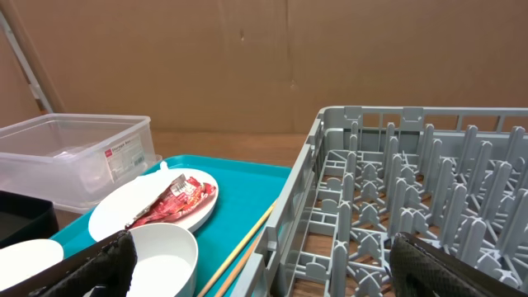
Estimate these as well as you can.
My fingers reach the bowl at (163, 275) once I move eleven centimetres to the left, eighteen centimetres down and fourteen centimetres forward.
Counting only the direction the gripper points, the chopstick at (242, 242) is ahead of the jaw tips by eighteen centimetres.
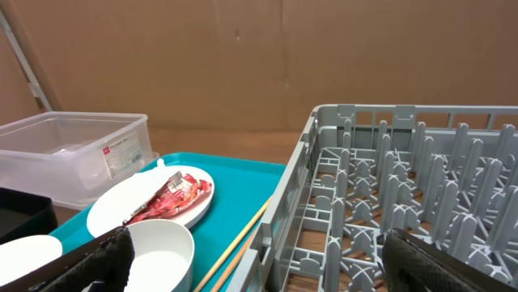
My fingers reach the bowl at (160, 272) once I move eleven centimetres to the left, eighteen centimetres down and fourteen centimetres forward.
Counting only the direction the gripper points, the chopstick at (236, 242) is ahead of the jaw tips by seventeen centimetres.
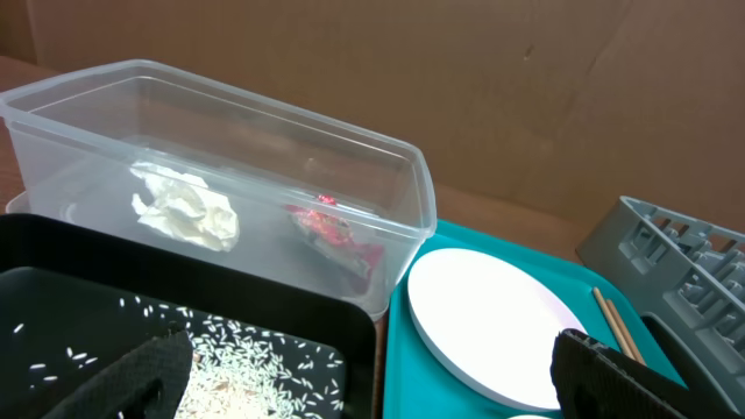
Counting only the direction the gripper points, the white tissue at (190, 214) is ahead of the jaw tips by seventeen centimetres.
